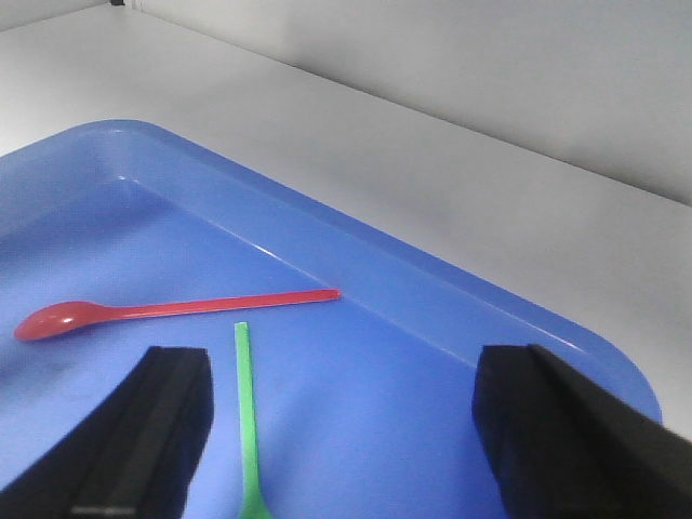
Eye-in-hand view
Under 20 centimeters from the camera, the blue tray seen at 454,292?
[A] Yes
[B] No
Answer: [B]
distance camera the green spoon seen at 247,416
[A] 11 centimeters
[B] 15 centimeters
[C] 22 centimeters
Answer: [C]
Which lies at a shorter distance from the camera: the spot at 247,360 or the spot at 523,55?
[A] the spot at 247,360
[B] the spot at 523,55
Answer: [A]
